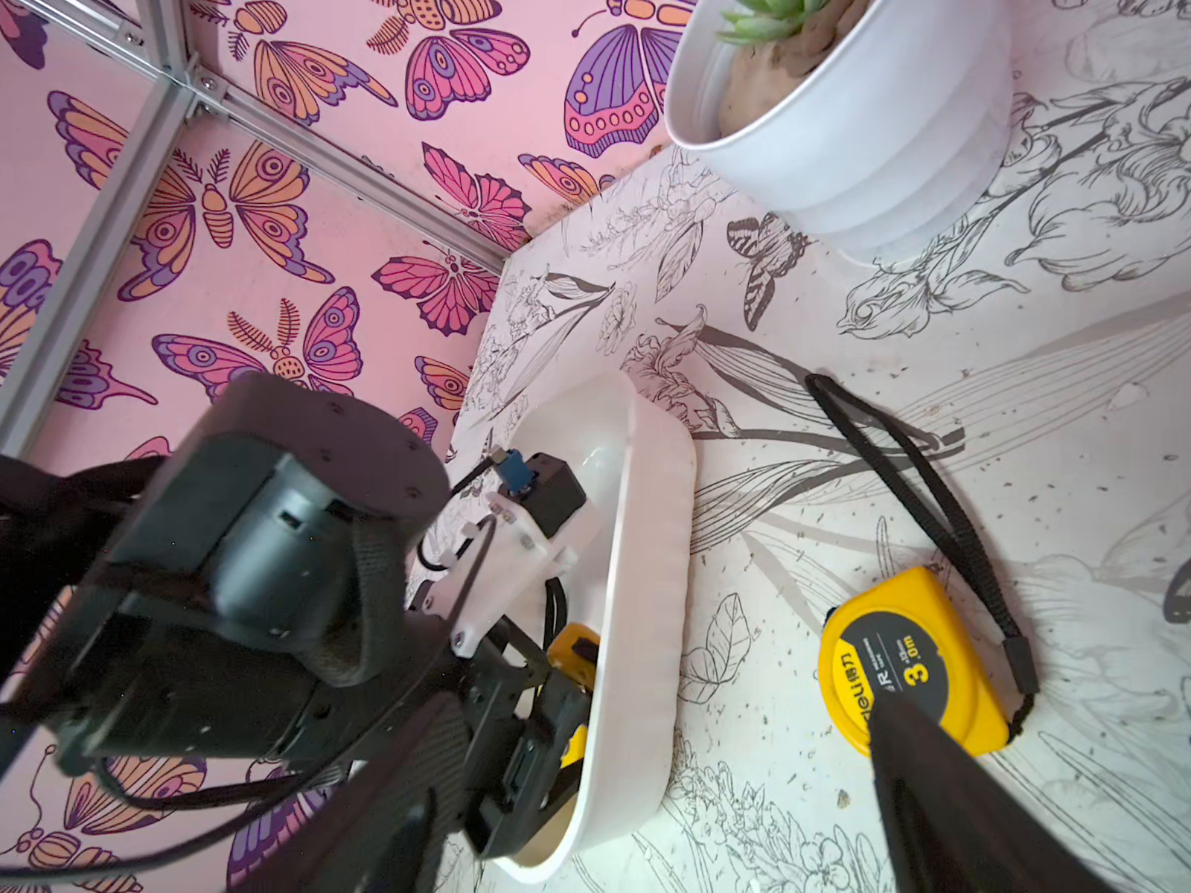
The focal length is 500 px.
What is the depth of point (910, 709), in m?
0.086
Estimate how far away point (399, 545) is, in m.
0.149
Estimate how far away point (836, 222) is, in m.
0.224
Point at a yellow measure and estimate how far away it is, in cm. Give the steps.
Location: (898, 646)
Opposite edges: (830, 714), (974, 650)
Size in the image = sqrt((974 - 830)^2 + (714 - 650)^2) = 158 px
Real size ≈ 5.5 cm
Depth = focal length * real size / size in the image = 500 * 5.5 / 158 = 17.4 cm
